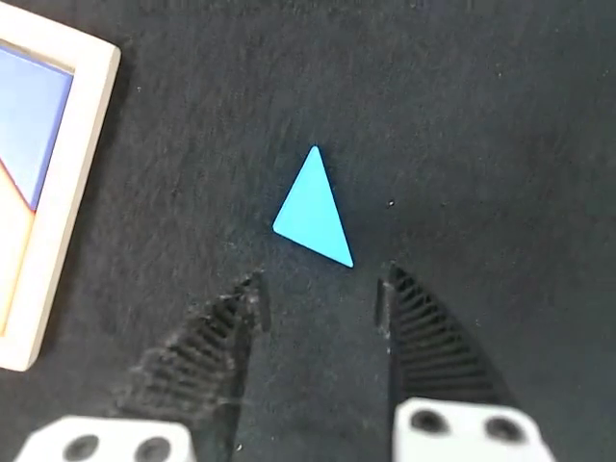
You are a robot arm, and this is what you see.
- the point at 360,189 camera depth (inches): 6.7
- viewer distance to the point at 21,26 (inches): 5.5
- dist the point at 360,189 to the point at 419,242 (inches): 1.3
